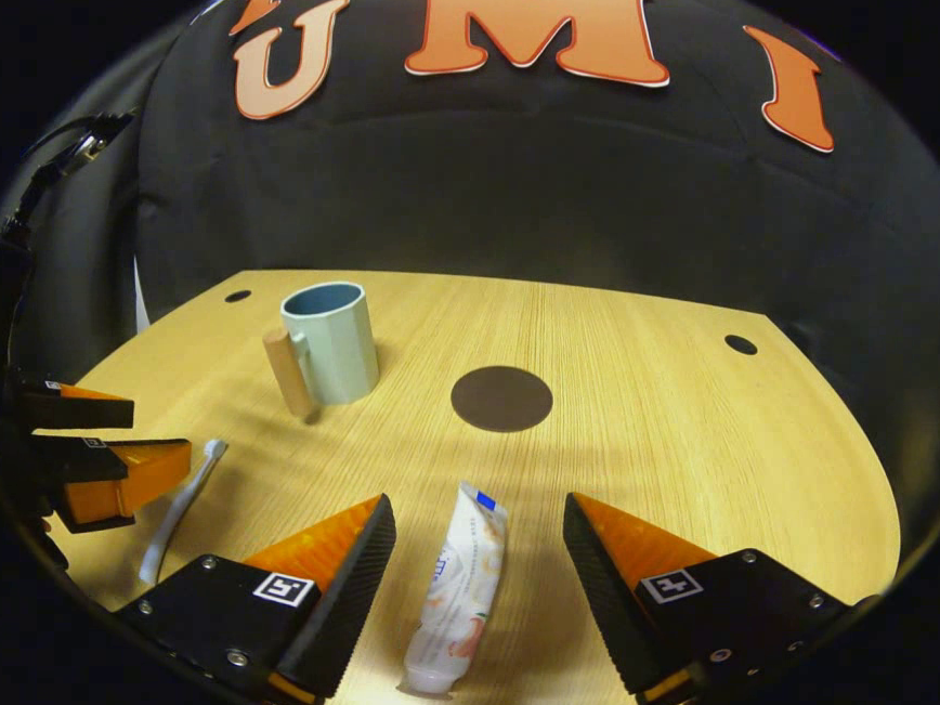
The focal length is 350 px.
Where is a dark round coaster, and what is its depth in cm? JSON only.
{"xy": [500, 395], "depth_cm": 30.3}
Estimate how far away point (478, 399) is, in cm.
30.0
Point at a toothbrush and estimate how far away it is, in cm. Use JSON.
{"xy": [217, 446], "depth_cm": 22.8}
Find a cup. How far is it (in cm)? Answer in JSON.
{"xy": [323, 357], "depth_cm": 26.3}
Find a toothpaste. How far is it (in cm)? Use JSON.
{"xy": [462, 587], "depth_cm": 13.4}
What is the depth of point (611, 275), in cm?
48.7
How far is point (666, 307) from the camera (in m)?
0.459
